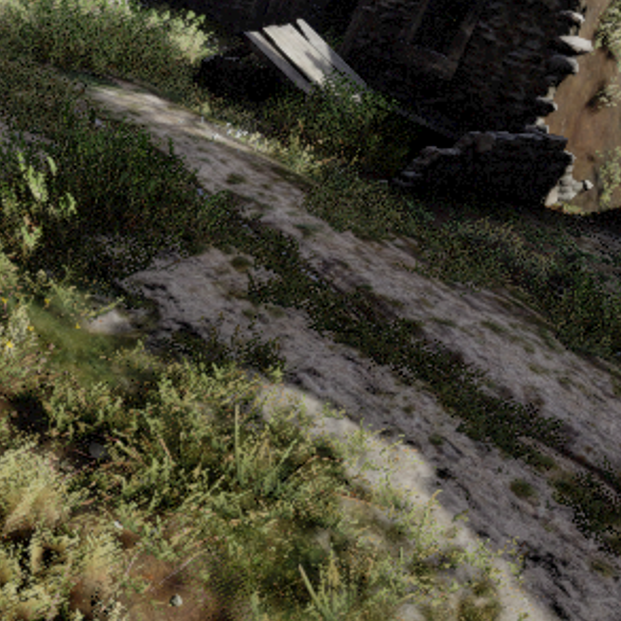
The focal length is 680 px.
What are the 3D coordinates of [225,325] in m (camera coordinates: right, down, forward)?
(-0.52, 0.09, 3.92)

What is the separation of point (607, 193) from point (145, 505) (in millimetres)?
9800

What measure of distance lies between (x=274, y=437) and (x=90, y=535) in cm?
105

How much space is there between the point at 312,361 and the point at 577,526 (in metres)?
1.55

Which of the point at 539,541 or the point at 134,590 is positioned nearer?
the point at 134,590

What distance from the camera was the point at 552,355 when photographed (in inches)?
208

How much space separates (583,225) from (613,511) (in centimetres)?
678

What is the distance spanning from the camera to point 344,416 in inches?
138

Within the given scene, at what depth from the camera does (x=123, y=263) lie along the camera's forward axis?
13.6 feet

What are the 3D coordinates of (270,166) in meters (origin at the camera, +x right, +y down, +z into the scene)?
(-0.45, -1.45, 6.91)

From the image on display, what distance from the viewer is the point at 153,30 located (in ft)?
28.6

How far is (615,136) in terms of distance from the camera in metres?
10.8

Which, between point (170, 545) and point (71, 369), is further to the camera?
point (71, 369)

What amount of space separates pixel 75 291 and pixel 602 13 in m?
8.97

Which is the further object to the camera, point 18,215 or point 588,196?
point 588,196

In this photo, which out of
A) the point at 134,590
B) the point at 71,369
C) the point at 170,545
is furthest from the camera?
the point at 71,369

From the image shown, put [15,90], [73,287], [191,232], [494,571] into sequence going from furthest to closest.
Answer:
[15,90] > [191,232] > [73,287] > [494,571]

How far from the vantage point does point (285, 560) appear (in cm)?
272

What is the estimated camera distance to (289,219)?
588cm

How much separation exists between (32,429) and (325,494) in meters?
1.34

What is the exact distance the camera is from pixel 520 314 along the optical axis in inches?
225

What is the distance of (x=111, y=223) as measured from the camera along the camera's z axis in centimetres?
447

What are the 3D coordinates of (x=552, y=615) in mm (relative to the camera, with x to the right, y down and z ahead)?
(946, 1238, 2900)
